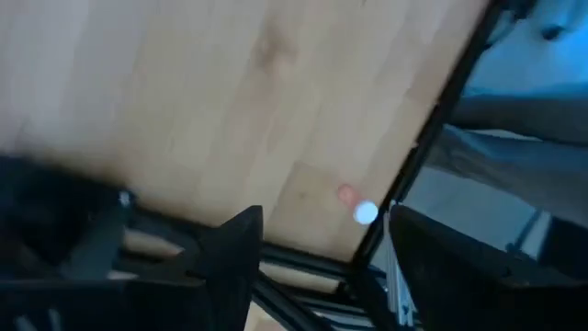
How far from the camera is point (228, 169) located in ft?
1.102

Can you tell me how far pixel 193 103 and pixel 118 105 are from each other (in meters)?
0.068

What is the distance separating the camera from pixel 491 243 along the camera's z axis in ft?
5.636

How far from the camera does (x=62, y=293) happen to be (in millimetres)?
35

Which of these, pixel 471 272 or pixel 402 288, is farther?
pixel 402 288

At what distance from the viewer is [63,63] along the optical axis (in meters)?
0.260

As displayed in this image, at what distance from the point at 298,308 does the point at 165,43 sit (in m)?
0.279

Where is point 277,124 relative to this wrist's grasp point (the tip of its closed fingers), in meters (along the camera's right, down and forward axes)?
(-0.032, -0.069, 0.225)

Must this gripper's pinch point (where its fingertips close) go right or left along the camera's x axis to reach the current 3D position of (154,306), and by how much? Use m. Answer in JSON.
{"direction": "left", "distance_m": 0.030}

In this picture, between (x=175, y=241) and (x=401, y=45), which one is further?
(x=401, y=45)

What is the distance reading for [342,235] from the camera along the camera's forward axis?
0.415 m

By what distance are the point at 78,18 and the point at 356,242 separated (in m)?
0.400

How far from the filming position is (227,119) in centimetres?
31.7

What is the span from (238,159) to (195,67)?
10.5 centimetres

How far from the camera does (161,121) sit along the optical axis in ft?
0.982

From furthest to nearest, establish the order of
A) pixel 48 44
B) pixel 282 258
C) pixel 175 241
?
pixel 282 258 → pixel 175 241 → pixel 48 44

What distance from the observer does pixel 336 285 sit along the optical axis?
0.429m

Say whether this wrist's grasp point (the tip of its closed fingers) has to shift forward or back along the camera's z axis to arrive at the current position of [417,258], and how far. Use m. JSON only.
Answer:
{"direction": "back", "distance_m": 0.028}

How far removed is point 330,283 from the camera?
425 mm

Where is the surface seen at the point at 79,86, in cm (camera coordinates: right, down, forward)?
(-19.8, -7.5, 26.9)

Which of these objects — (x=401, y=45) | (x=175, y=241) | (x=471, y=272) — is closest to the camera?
(x=471, y=272)

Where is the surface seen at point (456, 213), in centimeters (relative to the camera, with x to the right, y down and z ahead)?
(85.0, 23.9, 157.3)

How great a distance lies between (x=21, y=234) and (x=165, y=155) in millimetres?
136

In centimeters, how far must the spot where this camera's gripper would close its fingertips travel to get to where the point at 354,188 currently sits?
29.3

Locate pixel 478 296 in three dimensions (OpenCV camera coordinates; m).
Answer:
(0.036, 0.025, 0.059)

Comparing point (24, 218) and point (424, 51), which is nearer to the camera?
point (24, 218)

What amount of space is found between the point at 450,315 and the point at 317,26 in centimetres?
30.5
